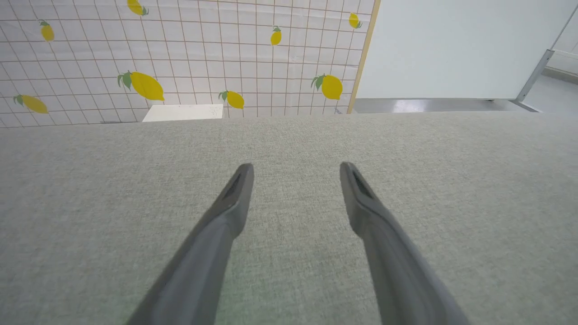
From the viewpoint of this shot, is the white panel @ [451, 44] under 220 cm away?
Yes.
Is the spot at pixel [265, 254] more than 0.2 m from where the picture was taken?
No.
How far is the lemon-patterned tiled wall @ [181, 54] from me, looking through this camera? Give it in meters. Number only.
0.619
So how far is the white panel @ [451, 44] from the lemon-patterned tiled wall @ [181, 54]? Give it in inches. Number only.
42.6
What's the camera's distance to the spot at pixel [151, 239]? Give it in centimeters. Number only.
12.3
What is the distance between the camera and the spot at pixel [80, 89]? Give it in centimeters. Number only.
62.3
